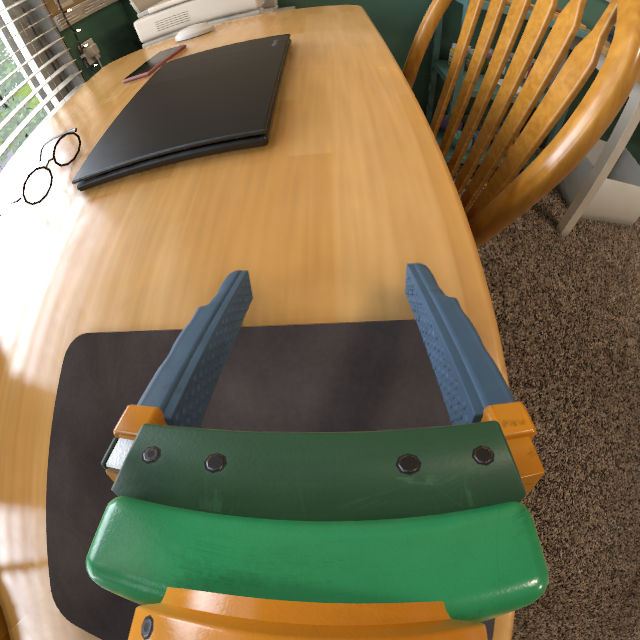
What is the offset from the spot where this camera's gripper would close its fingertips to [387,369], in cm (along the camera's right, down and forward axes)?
(2.9, 4.5, -1.0)

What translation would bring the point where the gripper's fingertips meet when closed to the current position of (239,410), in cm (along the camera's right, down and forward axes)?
(-4.4, 6.6, -1.1)

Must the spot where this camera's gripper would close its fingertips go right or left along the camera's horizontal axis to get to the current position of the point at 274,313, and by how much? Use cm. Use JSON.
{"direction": "left", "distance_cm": 2.9}

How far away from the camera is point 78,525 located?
0.429 feet

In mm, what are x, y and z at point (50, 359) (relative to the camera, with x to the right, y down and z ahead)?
(-202, 30, 184)

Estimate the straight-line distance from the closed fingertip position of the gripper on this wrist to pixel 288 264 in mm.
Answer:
37

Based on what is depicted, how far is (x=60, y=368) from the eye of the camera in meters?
0.180

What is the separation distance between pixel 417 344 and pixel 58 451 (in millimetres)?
232

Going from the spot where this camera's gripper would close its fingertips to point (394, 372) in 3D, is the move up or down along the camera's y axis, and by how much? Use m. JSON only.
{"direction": "down", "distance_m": 0.046}

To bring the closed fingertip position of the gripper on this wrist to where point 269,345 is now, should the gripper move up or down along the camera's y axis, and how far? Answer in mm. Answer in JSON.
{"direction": "down", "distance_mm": 34}

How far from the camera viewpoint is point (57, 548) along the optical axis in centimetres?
12.3

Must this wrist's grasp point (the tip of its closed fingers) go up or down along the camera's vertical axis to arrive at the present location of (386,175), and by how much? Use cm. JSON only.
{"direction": "up", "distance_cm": 8.5}

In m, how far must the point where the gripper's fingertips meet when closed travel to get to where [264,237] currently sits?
0.064

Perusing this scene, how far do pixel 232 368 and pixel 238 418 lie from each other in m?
0.027

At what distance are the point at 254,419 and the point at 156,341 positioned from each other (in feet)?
0.257

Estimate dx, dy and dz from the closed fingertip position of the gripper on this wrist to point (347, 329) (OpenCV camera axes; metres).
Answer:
(0.010, 0.025, 0.001)

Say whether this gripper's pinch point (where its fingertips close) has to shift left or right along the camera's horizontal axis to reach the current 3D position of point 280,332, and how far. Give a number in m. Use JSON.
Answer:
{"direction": "left", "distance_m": 0.025}

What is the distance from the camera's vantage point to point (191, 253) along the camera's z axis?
20.6 cm

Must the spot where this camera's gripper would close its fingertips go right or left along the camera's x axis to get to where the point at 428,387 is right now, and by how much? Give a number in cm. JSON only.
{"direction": "right", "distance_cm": 4.9}

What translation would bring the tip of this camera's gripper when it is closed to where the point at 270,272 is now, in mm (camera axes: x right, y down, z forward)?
(-34, -8, 25)
